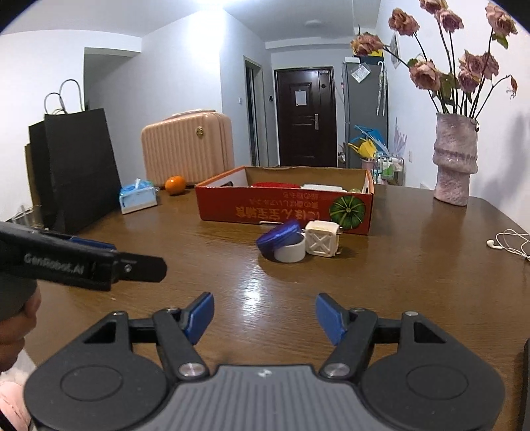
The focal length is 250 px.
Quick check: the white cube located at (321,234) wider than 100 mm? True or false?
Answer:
False
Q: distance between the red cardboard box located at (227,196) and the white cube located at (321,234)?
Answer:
200 mm
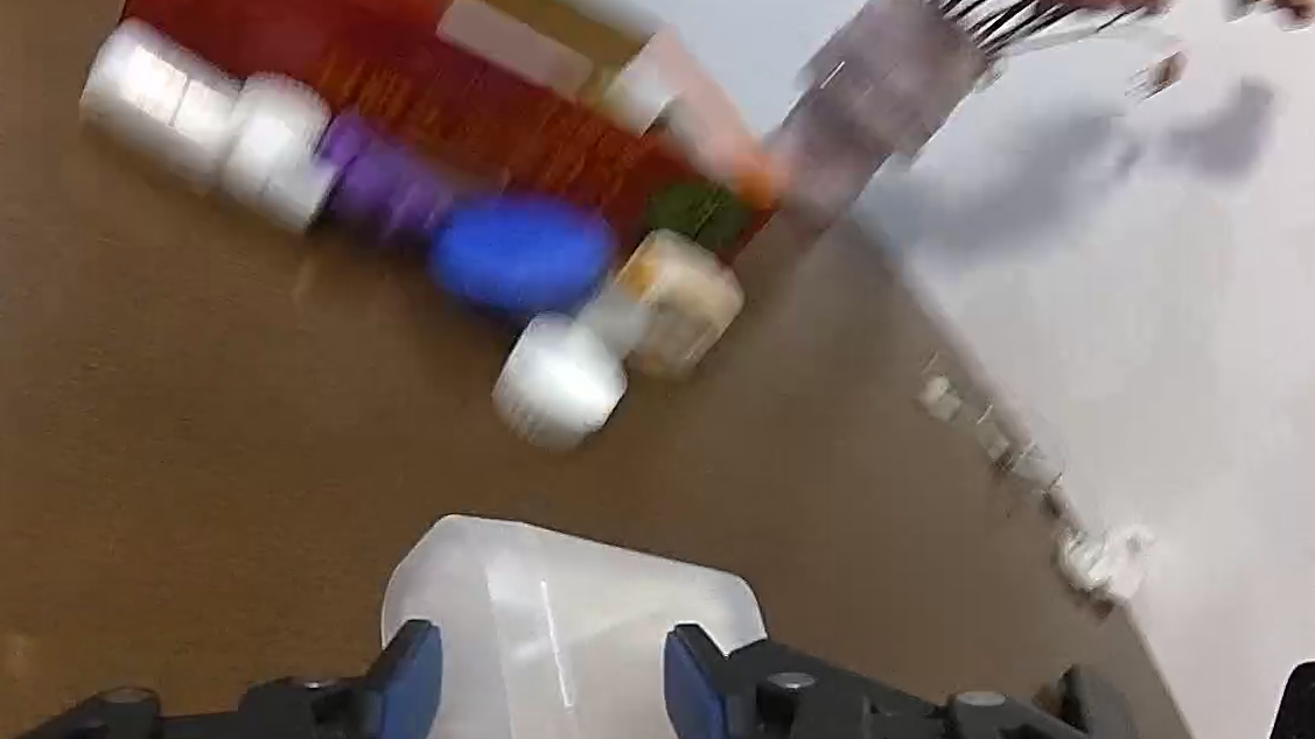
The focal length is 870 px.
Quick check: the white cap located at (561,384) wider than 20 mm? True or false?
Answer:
True
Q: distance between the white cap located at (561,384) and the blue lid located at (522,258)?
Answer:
52 mm
